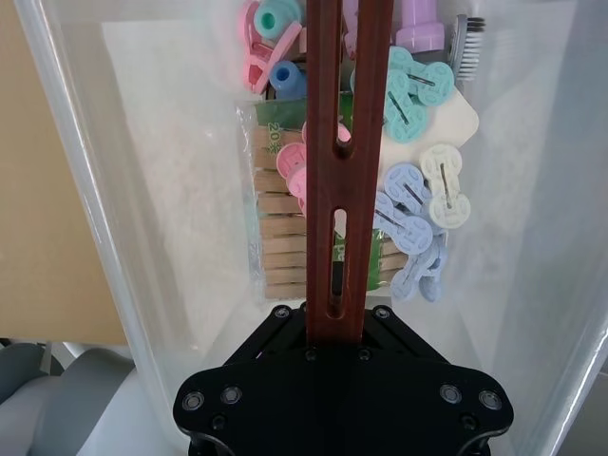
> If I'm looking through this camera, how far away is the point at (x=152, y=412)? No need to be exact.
Looks like 55 cm.
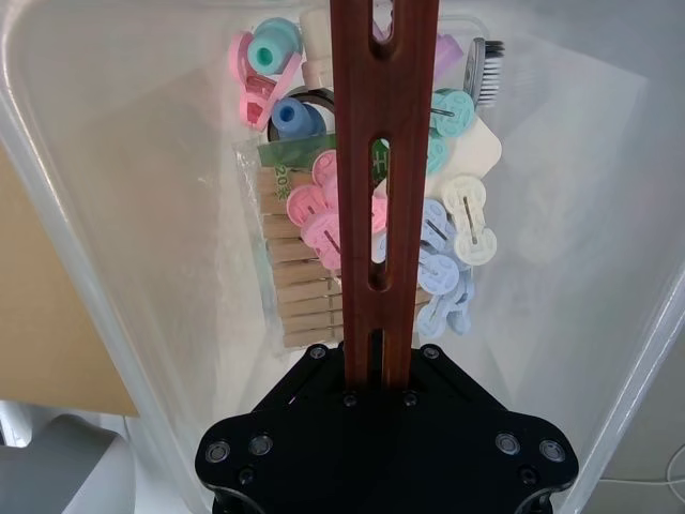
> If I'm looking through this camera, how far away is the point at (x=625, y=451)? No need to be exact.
Looks like 119 cm.
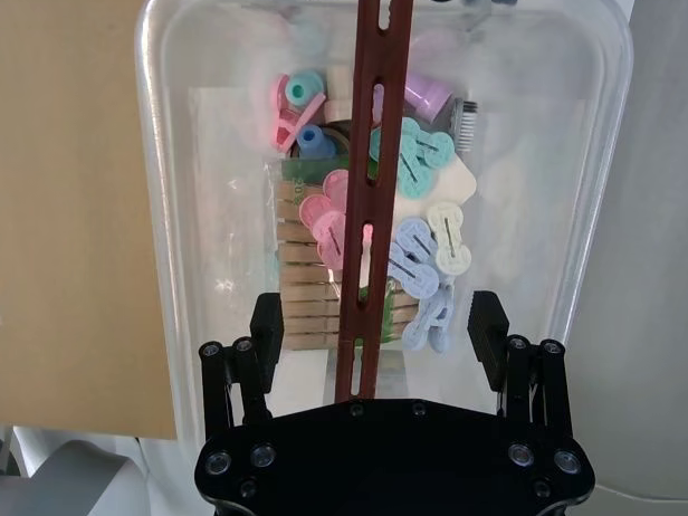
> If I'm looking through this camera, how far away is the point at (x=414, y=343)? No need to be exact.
Looks like 37 cm.
